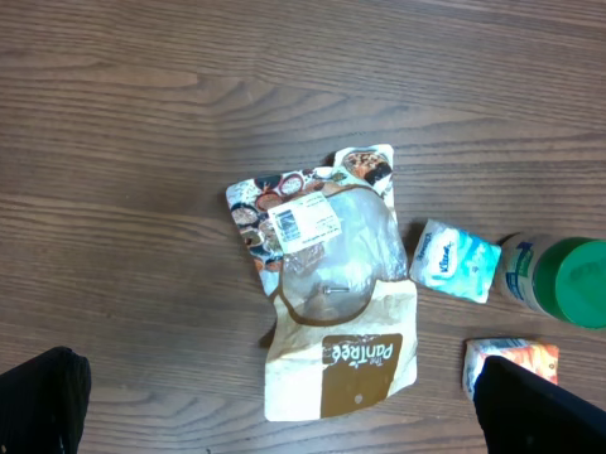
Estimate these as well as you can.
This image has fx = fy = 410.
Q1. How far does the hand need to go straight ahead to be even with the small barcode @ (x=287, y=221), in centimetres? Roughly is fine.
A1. 21

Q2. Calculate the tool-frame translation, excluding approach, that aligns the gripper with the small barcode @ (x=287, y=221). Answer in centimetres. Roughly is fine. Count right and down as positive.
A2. [1, 6]

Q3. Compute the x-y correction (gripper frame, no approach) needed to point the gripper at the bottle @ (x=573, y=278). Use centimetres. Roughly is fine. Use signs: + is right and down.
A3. [21, 9]

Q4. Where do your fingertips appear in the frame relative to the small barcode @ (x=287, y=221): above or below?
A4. below

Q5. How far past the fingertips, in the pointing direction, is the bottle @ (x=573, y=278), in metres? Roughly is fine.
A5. 0.18

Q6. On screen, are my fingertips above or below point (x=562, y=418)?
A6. above

